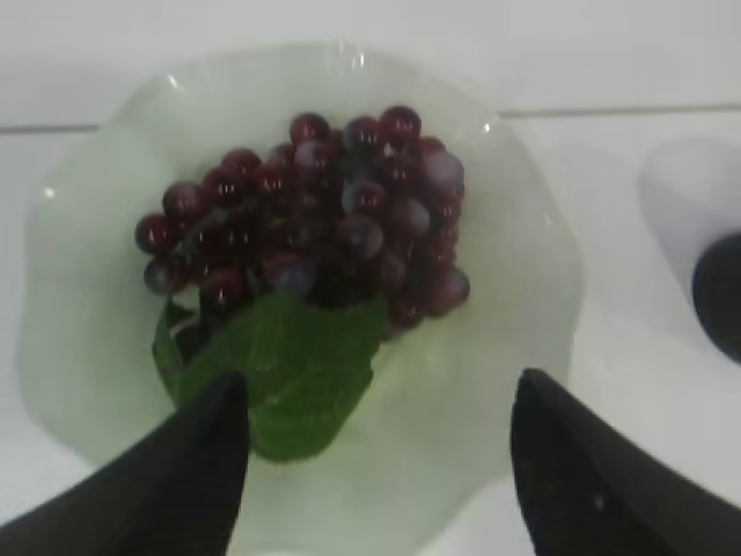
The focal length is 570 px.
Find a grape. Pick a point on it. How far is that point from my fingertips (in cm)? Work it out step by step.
Where the fingertips would meet: pixel (381, 409), depth ≈ 12.0 cm
Grape: pixel (158, 232), depth ≈ 24.4 cm
Forward = object depth − fingertip depth = 24.4 − 12.0 = 12.4 cm
Right of the fingertips ≈ -9.3 cm
Down from the fingertips ≈ -4.3 cm
Distance = √(forward² + right² + down²) = √(12.4² + (-9.3)² + (-4.3)²) = 16.1 cm
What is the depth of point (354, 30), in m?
0.312
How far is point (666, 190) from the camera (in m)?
0.318
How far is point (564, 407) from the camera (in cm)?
9.9
